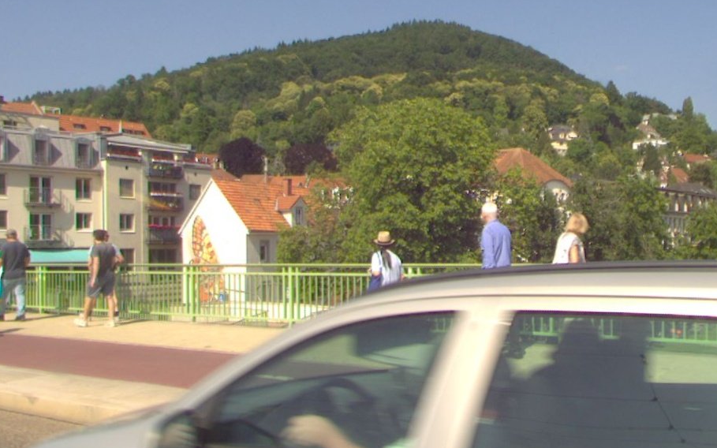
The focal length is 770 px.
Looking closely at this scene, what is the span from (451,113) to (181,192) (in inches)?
1317

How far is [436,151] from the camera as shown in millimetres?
36535

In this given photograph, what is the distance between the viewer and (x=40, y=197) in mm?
63016

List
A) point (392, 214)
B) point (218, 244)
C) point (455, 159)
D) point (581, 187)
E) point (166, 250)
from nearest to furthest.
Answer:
point (392, 214) < point (455, 159) < point (581, 187) < point (218, 244) < point (166, 250)

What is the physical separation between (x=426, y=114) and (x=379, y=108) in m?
5.35

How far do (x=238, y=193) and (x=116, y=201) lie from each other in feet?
36.7

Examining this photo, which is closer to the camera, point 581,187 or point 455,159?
point 455,159

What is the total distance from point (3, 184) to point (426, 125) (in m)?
39.0

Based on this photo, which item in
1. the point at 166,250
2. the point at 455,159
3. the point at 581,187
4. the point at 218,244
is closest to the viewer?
the point at 455,159

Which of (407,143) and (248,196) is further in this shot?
(248,196)

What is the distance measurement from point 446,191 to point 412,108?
5.75m

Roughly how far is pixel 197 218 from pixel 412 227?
31280 mm

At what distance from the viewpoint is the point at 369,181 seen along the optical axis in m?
35.9

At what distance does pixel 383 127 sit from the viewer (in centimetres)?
3923

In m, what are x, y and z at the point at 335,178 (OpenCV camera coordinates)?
(-1.02, -2.17, 39.23)

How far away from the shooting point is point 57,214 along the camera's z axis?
6379cm

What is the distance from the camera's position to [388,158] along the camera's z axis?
37.3m

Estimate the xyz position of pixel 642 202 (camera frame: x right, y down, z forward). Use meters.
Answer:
(23.69, -1.81, 62.36)

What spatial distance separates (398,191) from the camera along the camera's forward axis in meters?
37.2

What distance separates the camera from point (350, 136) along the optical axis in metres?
43.3

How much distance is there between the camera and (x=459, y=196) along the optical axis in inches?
1419

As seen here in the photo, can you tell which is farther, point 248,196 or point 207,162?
point 207,162

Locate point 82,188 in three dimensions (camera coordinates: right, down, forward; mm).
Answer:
(-23172, -2891, 69344)
